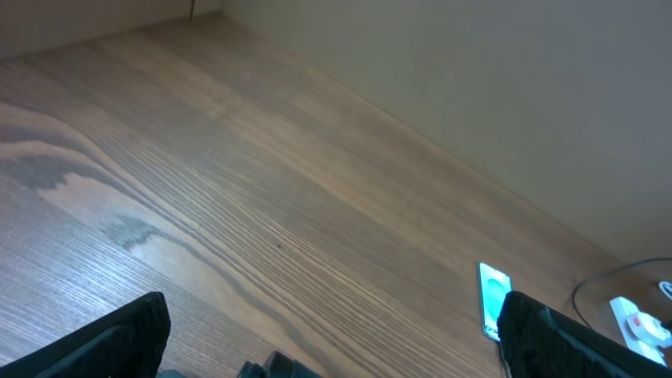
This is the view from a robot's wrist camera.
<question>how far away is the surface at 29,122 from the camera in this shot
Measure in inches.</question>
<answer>Approximately 17.2 inches</answer>
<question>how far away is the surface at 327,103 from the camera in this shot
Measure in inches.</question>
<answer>Approximately 30.8 inches</answer>
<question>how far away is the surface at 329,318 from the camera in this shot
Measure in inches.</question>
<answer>Approximately 16.9 inches</answer>
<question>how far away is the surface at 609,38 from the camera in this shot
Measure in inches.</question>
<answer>Approximately 25.1 inches</answer>
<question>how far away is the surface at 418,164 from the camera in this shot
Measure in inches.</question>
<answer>Approximately 30.4 inches</answer>
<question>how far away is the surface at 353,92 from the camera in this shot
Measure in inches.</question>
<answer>Approximately 34.5 inches</answer>
